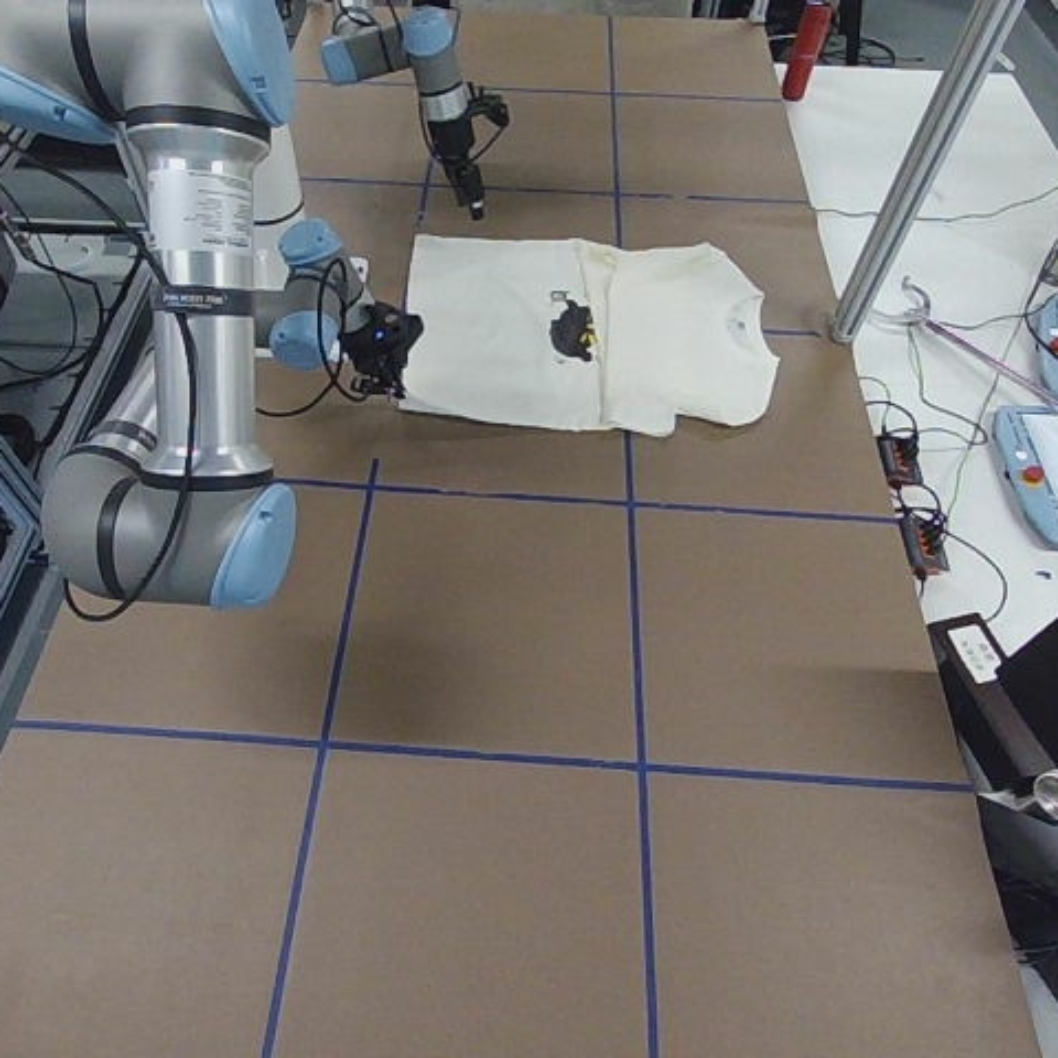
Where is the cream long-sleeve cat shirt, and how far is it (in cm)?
(532, 333), 145.0 cm
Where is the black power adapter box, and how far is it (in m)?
(970, 662), 1.129 m
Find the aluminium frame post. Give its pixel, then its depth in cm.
(957, 98), 107.1 cm
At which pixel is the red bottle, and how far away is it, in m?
(812, 38), 1.979 m
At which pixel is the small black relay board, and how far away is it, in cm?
(900, 455), 138.1 cm
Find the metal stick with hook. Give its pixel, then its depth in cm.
(924, 314), 163.5 cm
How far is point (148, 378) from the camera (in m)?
0.892
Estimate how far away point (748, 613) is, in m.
1.138
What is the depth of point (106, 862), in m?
0.947
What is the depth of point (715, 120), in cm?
187.3
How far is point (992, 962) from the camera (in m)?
0.888
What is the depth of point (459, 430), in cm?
131.8
